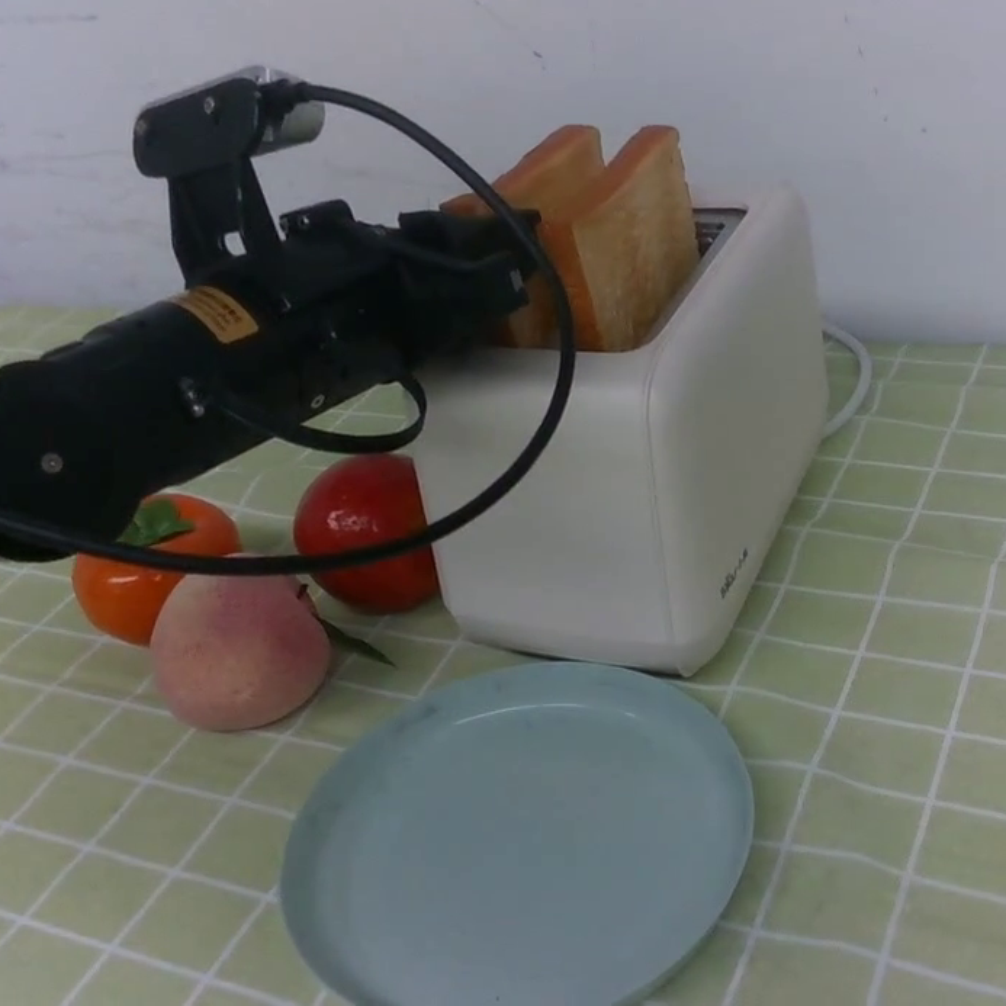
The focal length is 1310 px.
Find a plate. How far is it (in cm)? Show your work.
Location: (520, 844)
Opposite edges: (292, 833), (752, 833)
Apparent size = 752 - 292 = 460 px
Physical size ≈ 18.7 cm
Distance from the camera = focal length × physical size / apparent size = 1310 × 18.7 / 460 = 53.3 cm
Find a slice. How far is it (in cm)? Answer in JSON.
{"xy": [623, 231], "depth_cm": 54.0}
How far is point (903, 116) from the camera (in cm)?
77.4
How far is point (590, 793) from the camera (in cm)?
54.5
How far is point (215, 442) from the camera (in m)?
0.432
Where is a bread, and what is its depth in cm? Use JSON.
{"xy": [559, 166], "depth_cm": 56.1}
